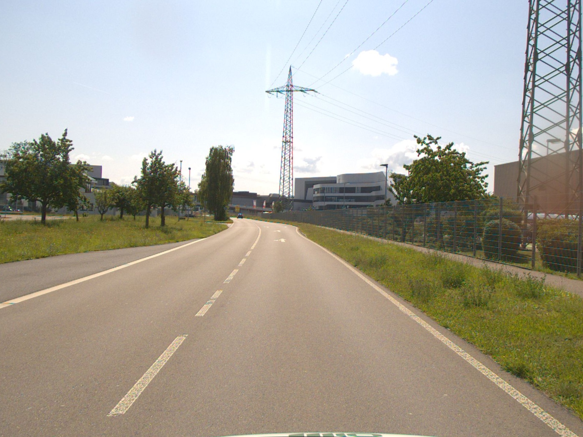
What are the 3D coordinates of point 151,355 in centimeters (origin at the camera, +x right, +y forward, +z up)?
(-153, 645, -142)

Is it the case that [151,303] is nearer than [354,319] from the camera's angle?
No

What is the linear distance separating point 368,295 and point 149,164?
3715 centimetres

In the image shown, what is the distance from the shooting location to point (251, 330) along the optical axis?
25.9 ft

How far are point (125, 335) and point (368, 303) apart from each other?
445 centimetres

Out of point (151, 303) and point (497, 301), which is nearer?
point (497, 301)

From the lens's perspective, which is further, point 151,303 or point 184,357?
point 151,303

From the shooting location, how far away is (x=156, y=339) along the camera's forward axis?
732 cm

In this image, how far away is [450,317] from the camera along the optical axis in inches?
344

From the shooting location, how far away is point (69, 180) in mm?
40953

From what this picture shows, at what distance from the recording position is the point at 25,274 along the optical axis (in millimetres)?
14916

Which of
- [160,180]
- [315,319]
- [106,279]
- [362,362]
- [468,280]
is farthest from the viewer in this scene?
[160,180]

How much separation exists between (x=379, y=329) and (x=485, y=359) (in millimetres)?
1988

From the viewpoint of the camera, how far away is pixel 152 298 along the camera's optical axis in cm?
1082

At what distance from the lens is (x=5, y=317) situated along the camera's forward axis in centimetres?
885

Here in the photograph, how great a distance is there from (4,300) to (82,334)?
12.1 feet

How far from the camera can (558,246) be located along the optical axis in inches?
782

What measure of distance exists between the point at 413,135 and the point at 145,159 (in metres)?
22.0

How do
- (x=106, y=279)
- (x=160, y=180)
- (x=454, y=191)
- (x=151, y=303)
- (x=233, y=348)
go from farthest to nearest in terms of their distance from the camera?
(x=160, y=180)
(x=454, y=191)
(x=106, y=279)
(x=151, y=303)
(x=233, y=348)

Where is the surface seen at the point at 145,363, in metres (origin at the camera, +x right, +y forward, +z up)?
(-1.55, 6.31, -1.47)

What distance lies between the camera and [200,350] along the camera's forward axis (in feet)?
22.0

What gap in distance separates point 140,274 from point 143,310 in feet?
19.4

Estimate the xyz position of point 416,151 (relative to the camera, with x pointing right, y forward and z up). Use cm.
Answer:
(719, 3377, 367)
